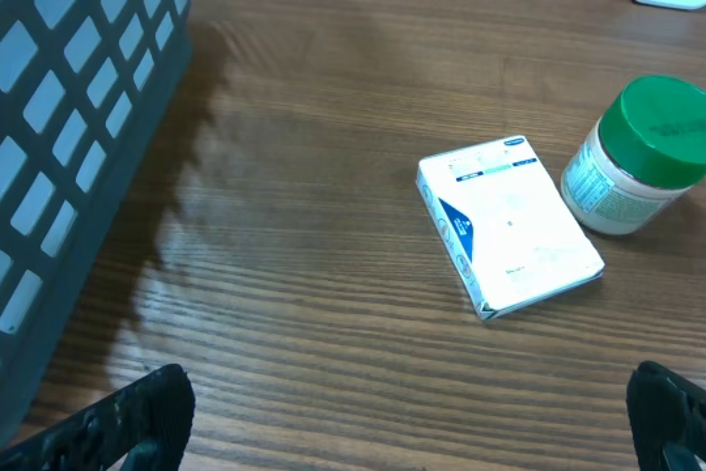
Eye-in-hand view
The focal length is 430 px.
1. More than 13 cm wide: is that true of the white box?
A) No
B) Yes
A) No
